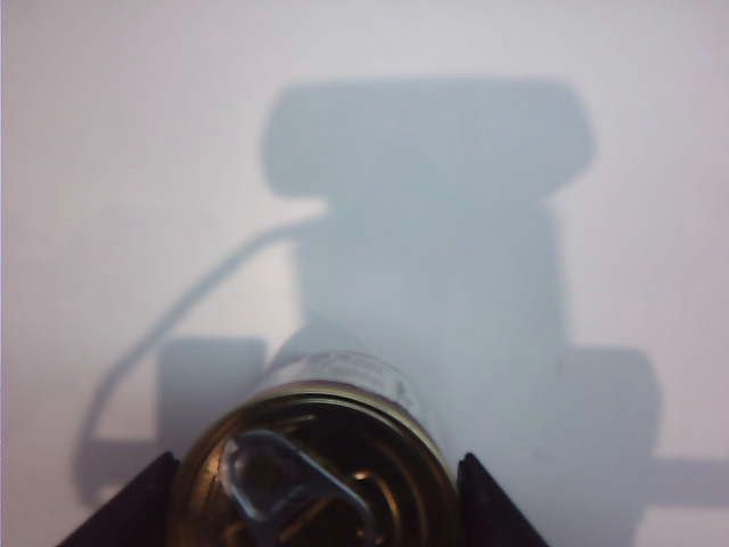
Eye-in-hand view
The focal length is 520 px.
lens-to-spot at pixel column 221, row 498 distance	8.9 cm
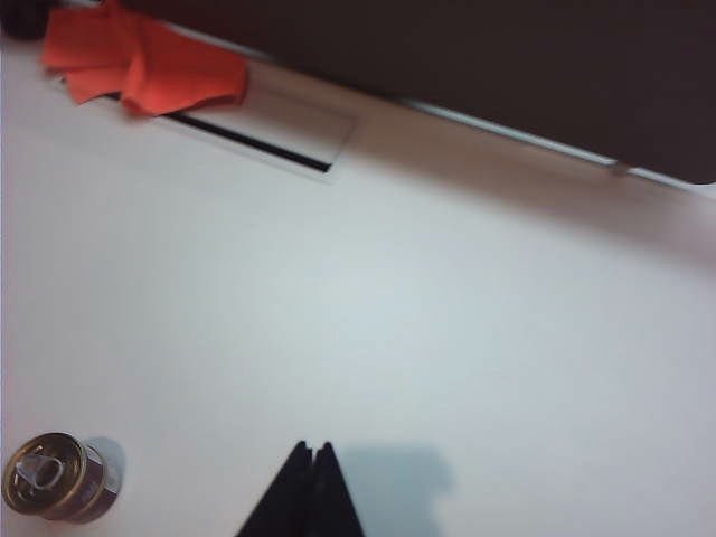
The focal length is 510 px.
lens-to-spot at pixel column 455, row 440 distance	44.7 cm
